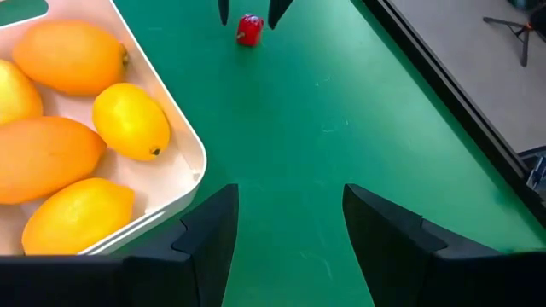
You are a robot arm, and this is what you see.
The real width of the yellow lemon @ (130, 119) is roughly 0.063 metres.
The white basket @ (164, 179) has a depth from the camera of 0.240 metres.
